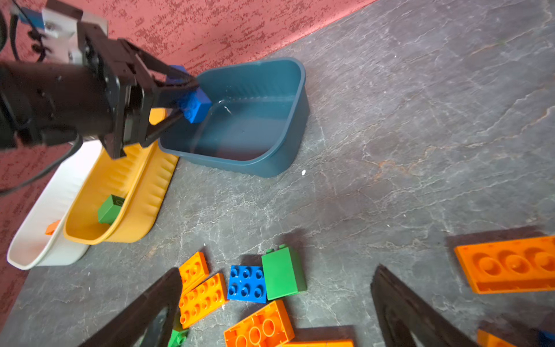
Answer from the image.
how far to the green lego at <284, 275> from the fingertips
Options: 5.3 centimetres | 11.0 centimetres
11.0 centimetres
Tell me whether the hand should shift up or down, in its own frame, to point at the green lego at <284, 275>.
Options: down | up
down
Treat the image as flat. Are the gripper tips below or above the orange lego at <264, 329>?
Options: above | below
above
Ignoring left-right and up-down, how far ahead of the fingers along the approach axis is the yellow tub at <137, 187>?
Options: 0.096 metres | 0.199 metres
0.199 metres
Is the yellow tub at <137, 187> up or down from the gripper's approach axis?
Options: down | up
down
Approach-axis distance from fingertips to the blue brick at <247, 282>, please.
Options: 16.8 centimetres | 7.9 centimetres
7.9 centimetres
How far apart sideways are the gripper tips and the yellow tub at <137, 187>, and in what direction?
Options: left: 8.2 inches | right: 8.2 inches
left: 8.2 inches
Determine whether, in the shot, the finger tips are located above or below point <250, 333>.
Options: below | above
above
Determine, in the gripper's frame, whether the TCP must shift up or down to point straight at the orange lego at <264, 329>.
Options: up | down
down
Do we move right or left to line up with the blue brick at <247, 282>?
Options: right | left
left
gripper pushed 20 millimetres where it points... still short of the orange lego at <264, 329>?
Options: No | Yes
Yes
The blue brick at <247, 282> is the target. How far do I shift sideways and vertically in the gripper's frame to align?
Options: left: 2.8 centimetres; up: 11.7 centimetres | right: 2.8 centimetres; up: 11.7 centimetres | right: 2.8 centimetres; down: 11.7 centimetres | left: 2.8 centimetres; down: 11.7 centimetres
left: 2.8 centimetres; down: 11.7 centimetres
